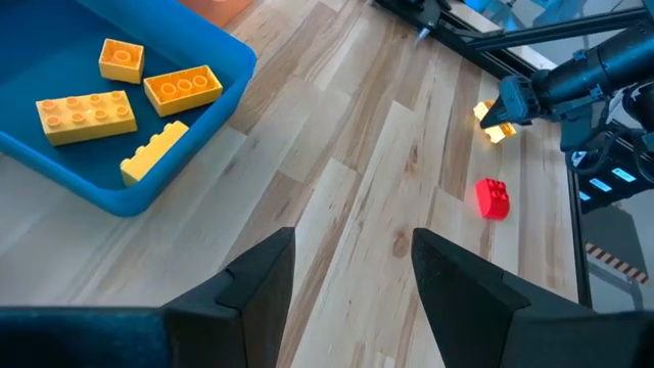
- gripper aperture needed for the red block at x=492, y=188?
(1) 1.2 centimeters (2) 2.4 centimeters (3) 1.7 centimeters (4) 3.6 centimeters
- 4
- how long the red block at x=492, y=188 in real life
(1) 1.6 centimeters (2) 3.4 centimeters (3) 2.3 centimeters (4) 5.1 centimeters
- 4
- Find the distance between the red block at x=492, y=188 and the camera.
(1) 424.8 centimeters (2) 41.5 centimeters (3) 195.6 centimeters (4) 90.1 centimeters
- 2
